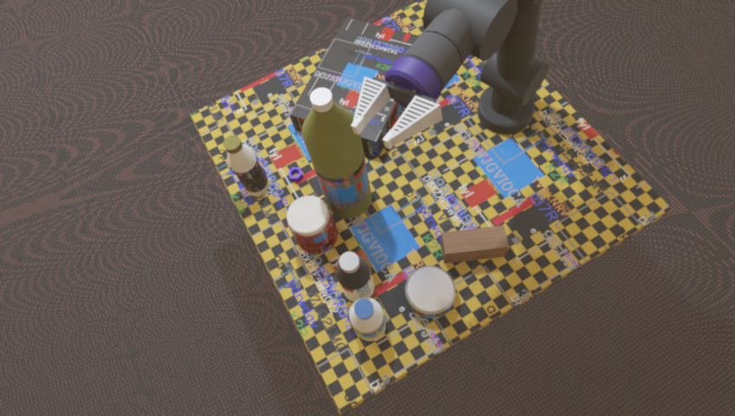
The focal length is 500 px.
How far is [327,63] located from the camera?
1.053 metres

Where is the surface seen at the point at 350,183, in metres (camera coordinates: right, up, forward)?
(-0.028, 0.041, 0.838)

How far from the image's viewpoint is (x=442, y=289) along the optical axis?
84.2 centimetres

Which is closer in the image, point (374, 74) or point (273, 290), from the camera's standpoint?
point (374, 74)

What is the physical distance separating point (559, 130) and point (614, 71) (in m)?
1.049

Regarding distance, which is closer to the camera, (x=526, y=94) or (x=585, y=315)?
(x=526, y=94)

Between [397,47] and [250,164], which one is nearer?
[250,164]

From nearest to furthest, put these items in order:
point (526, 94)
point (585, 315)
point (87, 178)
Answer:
point (526, 94) < point (585, 315) < point (87, 178)

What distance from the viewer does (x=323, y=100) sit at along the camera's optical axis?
692mm

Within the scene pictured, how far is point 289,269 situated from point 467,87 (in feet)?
1.742

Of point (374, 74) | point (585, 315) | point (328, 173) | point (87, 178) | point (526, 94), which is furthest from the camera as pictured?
point (87, 178)

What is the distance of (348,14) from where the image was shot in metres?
2.088

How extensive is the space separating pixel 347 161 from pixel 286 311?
2.951ft

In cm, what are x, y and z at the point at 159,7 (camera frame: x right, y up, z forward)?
(-92.3, 88.8, 221.4)

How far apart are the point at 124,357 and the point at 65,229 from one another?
0.544 metres

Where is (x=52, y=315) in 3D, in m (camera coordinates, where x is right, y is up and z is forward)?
(-1.023, -0.348, 1.625)

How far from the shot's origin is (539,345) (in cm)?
144.3

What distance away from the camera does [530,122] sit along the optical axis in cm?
101.0

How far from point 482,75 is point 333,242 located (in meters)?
0.409

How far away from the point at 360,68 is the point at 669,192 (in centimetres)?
116.3

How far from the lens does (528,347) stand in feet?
4.735

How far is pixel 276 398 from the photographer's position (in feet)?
4.747

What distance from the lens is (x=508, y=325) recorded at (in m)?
1.475
